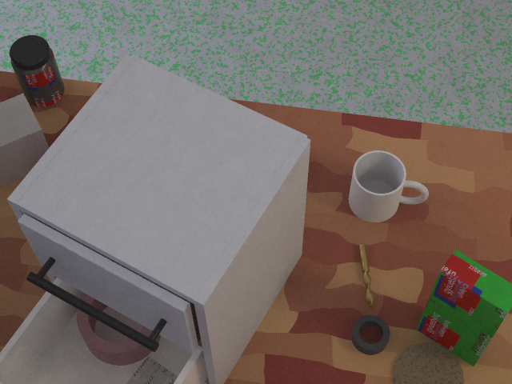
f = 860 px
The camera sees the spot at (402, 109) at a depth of 95 inches.
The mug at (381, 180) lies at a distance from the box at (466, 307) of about 12 inches.
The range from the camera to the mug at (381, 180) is 50 inches.
